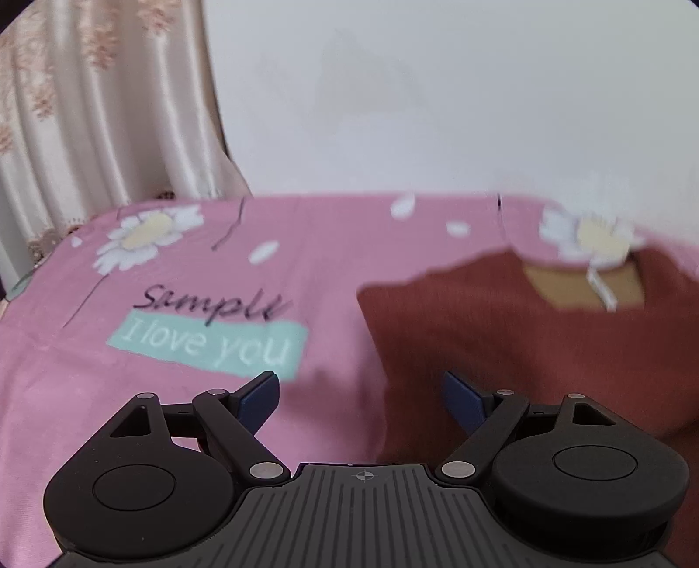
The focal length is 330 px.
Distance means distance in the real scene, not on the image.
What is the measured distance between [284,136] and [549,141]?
1.035ft

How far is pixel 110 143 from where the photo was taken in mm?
401

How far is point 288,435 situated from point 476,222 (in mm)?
283

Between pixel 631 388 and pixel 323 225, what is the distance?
0.324 m

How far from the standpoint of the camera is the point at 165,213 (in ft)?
1.356

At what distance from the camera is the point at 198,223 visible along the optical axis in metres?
0.382

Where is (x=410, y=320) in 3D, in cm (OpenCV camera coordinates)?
(3.0, 1.4, 20.3)

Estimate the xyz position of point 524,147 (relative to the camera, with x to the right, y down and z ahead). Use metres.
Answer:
(0.188, -0.177, 0.319)

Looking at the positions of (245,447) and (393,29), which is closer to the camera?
(245,447)

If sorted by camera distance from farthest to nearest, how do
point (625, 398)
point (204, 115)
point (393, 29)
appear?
point (204, 115) > point (393, 29) > point (625, 398)

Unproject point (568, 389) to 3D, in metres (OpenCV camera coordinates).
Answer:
(0.133, 0.059, 0.175)

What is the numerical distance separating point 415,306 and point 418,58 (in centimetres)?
26.5

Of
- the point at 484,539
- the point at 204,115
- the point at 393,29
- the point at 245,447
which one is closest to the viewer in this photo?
the point at 484,539

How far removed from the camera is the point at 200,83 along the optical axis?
30.6 cm

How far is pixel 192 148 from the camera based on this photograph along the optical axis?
39.2cm

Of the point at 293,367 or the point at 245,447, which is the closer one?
the point at 245,447

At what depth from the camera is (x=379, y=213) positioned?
353 millimetres

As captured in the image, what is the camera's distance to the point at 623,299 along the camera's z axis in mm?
232

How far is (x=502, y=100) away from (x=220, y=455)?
0.388 meters

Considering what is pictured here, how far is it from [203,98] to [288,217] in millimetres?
202

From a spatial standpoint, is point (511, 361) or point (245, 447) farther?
point (511, 361)

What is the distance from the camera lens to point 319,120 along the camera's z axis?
1.076 ft

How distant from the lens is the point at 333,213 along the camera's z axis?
357 mm
